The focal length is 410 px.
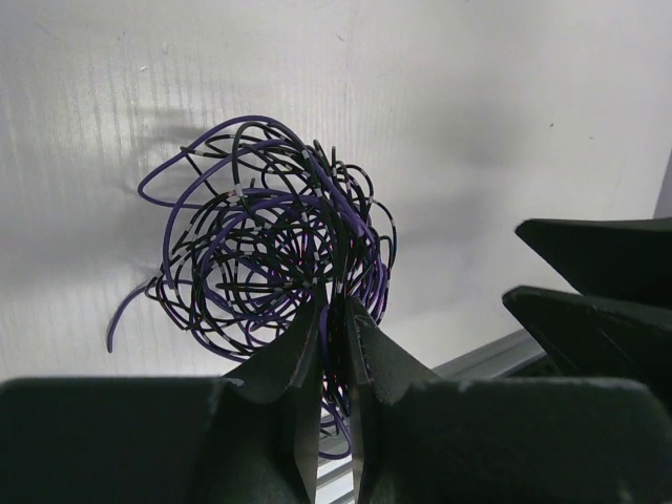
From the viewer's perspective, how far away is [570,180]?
1.345 feet

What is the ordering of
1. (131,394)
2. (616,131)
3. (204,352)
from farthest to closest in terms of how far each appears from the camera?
(616,131) → (204,352) → (131,394)

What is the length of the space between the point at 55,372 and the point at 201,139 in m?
0.125

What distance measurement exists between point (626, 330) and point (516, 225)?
21.4cm

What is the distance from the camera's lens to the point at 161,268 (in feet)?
0.646

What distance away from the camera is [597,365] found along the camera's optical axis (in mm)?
182

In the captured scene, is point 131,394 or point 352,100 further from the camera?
point 352,100

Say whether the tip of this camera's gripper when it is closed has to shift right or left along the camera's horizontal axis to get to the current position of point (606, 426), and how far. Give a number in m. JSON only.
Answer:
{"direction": "right", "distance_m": 0.023}

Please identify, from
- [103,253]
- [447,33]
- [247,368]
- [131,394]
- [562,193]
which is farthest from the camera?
[562,193]

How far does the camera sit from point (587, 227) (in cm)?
23.4

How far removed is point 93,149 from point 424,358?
283mm

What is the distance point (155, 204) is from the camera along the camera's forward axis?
0.190 metres

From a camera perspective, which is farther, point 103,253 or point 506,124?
point 506,124

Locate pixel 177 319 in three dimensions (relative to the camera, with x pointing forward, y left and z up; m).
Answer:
(0.207, 0.074, -0.028)

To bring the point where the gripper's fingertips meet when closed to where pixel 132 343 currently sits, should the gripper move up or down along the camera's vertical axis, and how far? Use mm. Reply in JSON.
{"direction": "down", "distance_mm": 22}

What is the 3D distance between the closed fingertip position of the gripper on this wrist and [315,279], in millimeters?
12

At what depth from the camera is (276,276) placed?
0.164 metres

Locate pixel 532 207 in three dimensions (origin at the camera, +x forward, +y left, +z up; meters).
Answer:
(0.380, -0.199, 0.054)

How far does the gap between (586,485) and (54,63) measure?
198mm

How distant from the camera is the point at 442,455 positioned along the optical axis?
0.098 feet

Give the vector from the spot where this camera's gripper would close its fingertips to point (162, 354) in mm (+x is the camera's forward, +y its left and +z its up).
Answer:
(63, 82, -30)

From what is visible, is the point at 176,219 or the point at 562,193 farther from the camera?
the point at 562,193

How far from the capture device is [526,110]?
0.332m

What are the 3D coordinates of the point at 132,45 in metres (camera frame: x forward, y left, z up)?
(0.167, 0.079, 0.090)

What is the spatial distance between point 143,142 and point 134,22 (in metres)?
0.048

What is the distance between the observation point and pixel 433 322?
1.111 ft

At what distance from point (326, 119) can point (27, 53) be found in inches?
5.28
